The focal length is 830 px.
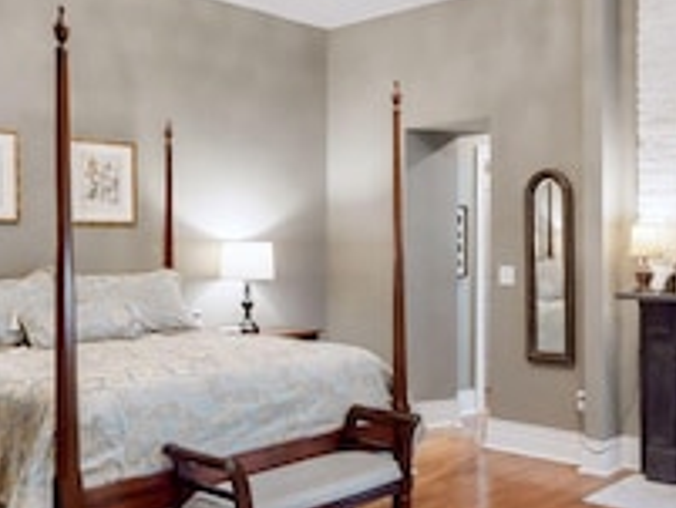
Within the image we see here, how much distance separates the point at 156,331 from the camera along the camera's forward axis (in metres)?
5.23

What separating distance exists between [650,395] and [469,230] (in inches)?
116

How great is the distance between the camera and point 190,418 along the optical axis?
11.5ft

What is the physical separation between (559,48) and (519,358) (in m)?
2.04

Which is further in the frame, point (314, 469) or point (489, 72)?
point (489, 72)

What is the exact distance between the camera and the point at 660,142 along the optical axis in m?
4.60

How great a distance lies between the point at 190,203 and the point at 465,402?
2644mm

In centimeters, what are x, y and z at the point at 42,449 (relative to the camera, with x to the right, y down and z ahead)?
(-94, 67, 322)

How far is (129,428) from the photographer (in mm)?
3360

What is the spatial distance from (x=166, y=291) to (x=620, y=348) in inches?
109

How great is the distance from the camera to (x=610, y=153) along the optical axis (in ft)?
15.7

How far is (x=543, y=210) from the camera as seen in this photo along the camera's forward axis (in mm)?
5292

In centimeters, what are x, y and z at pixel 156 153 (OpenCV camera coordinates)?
(-107, -66, 596)

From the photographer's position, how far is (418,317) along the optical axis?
249 inches

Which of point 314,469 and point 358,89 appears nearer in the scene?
point 314,469

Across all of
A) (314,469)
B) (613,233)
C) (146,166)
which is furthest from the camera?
(146,166)

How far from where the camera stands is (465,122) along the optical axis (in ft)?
19.0

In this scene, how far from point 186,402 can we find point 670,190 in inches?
113

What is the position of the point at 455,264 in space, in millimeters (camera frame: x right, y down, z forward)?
(993, 79, 6542)

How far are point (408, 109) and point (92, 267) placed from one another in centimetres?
233

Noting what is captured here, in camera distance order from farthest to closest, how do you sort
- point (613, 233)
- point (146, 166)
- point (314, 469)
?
point (146, 166) > point (613, 233) > point (314, 469)

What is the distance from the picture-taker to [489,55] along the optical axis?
558 cm
